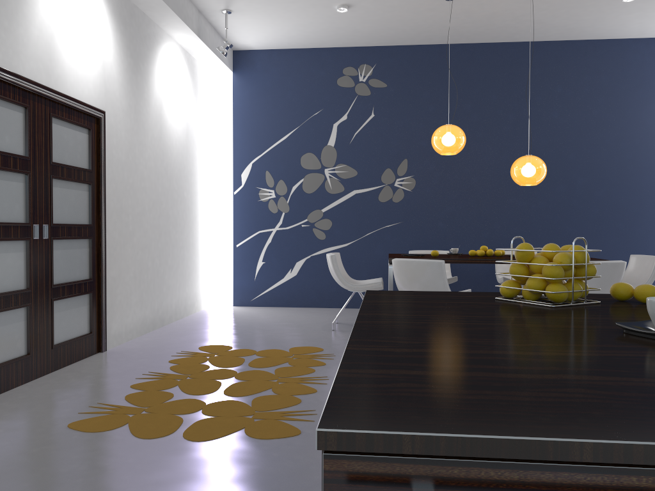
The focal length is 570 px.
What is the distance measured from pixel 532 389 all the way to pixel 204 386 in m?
3.37

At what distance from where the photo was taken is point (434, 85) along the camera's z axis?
7.45 metres

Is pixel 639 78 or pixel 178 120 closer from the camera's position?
pixel 178 120

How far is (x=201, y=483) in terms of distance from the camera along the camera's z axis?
2.33 metres

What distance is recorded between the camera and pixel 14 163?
12.2ft

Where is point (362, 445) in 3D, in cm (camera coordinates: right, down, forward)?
(3, 19, 53)

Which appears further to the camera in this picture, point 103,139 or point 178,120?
point 178,120

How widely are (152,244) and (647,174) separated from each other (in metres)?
6.09

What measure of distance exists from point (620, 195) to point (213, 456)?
21.3ft

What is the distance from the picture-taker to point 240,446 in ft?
8.98

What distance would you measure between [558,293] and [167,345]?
4311 mm

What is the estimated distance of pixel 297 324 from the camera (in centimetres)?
633

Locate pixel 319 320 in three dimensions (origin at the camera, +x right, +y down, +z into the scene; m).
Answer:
(-0.09, 0.87, 6.60)

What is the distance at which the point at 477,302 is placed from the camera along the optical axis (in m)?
1.51

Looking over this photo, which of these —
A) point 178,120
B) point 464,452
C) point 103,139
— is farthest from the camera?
point 178,120

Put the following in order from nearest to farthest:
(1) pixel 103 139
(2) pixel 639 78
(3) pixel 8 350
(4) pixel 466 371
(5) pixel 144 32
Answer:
1. (4) pixel 466 371
2. (3) pixel 8 350
3. (1) pixel 103 139
4. (5) pixel 144 32
5. (2) pixel 639 78

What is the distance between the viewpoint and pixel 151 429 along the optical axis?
2.95m

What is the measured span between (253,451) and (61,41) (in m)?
3.34

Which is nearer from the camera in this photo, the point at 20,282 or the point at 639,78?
the point at 20,282

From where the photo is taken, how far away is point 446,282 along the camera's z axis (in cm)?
478

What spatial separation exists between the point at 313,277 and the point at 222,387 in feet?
13.1

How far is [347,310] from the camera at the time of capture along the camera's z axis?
7.47m

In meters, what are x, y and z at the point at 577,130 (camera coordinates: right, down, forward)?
(3.21, -1.48, 7.28)
